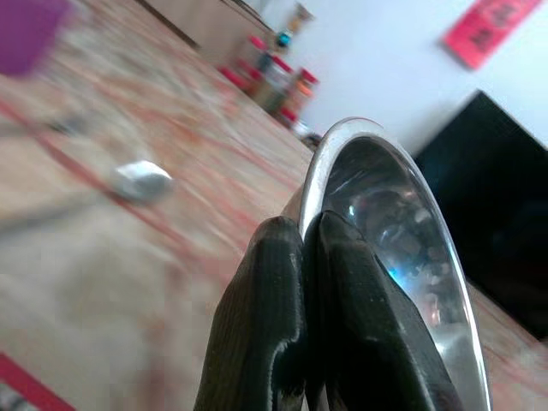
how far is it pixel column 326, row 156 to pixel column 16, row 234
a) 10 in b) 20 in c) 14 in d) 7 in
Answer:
d)
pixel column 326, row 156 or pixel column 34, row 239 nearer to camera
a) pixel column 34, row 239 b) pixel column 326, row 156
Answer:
b)
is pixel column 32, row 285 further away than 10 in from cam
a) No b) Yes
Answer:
a)
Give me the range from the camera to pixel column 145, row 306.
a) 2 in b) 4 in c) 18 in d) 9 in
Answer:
d)
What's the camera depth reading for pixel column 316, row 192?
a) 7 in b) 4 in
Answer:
b)
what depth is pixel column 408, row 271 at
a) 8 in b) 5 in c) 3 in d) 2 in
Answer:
a)
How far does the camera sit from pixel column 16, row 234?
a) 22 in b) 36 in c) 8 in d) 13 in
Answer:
c)
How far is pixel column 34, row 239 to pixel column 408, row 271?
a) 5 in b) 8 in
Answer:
b)
